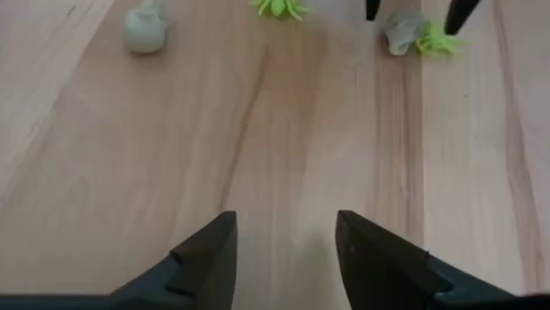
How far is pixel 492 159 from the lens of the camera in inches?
6.18

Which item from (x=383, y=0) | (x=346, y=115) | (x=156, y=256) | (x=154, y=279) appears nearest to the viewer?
(x=154, y=279)

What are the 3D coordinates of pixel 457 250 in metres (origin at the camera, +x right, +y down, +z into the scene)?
(0.068, 0.036, 0.135)

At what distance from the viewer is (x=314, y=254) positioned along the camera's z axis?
0.398ft

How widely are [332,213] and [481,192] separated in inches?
2.62

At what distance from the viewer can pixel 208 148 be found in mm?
129

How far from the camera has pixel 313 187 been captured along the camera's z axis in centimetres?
13.2

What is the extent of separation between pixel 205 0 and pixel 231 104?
0.188ft

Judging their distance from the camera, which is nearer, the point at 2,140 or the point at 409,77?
the point at 2,140

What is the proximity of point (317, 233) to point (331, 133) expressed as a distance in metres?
0.04

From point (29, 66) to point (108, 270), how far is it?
0.276ft

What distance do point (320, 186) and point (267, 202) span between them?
0.02 metres

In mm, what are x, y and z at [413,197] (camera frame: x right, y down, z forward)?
(54, 16, 140)

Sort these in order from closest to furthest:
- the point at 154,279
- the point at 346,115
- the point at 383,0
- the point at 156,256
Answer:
the point at 154,279 < the point at 156,256 < the point at 346,115 < the point at 383,0

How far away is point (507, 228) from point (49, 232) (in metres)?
0.17

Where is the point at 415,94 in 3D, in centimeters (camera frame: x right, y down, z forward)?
(6.3, -2.7, 16.3)

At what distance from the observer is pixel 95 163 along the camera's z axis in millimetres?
116

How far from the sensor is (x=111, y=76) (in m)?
0.13

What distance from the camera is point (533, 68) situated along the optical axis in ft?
0.62

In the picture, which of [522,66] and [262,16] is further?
[522,66]

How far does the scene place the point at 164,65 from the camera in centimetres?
14.0

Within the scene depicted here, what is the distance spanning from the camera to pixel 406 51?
172 mm

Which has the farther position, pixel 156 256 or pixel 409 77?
pixel 409 77
